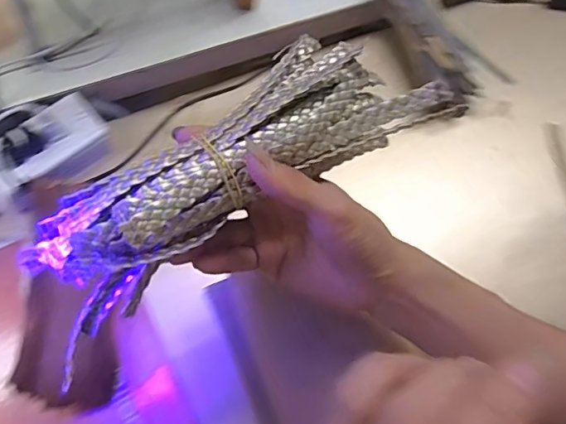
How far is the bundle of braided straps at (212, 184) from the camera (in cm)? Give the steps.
Endpoints: (60, 387), (466, 102)
Actual span ≈ 27.4 cm
Span in pixels = √((466 - 60)² + (387 - 102)²) = 496 px
Focal length ≈ 490 px
Depth = focal length × actual span / span in pixels = 490 × 27.4 / 496 = 27.1 cm
